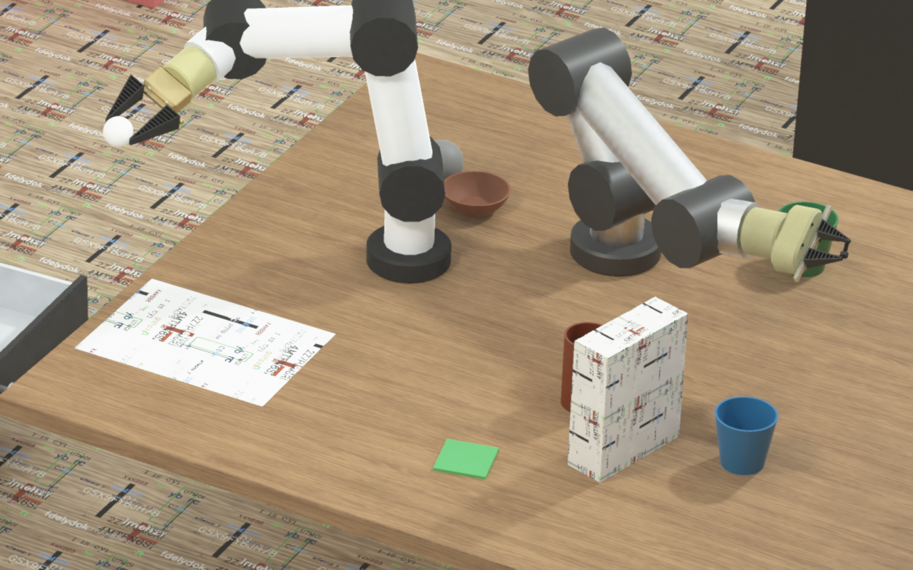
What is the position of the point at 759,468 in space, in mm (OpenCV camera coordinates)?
(403, 244, 5144)

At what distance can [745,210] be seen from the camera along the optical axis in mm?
5264

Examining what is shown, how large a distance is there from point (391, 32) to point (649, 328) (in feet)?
1.916

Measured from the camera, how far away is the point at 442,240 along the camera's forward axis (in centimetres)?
556.4

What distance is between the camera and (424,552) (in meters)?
5.006

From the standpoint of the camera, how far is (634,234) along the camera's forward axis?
556.2 centimetres

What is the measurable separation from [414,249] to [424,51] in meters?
1.927

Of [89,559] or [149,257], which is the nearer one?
[89,559]

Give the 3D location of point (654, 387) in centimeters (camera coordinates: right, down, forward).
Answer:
(26.2, 13.6, 512.2)

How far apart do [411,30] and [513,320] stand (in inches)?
17.52

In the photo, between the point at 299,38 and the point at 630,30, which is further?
the point at 630,30

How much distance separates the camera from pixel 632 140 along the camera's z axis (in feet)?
17.698

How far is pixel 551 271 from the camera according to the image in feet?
18.265

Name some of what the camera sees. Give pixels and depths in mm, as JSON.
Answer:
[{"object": "bowl", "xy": [476, 192], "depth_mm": 5736}]

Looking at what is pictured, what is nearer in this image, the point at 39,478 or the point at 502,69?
the point at 39,478

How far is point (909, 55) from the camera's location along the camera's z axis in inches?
267.41

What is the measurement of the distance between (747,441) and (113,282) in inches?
72.91

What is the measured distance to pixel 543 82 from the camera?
18.115ft
